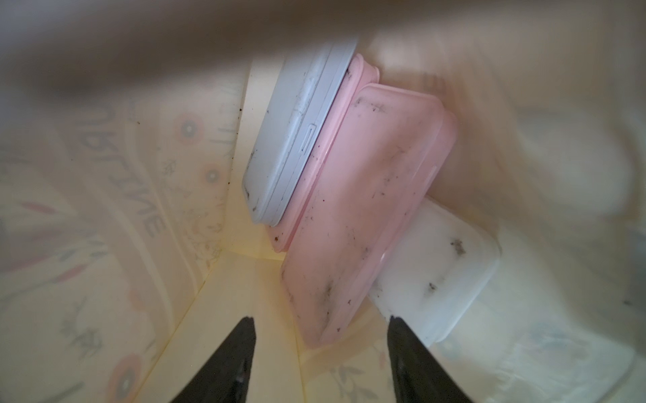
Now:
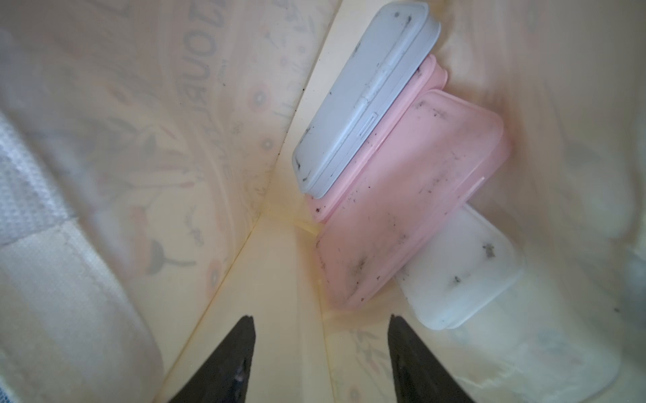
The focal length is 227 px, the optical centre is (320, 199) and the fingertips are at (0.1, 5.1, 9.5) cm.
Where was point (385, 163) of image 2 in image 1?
[334, 172]
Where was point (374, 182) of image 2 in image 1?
[327, 195]
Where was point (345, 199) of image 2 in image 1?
[303, 219]
